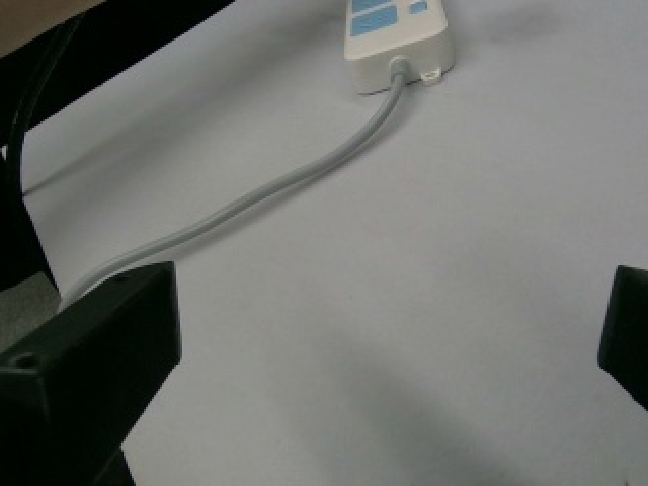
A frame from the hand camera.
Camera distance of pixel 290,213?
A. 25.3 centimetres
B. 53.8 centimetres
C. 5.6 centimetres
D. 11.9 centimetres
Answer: A
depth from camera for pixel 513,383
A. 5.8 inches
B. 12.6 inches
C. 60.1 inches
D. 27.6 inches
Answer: A
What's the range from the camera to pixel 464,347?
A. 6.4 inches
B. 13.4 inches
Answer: A
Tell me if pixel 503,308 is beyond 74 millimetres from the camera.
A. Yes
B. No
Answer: A
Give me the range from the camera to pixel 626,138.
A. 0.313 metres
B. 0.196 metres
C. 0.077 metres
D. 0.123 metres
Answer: B
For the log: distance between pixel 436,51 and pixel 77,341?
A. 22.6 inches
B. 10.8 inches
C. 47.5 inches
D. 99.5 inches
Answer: B
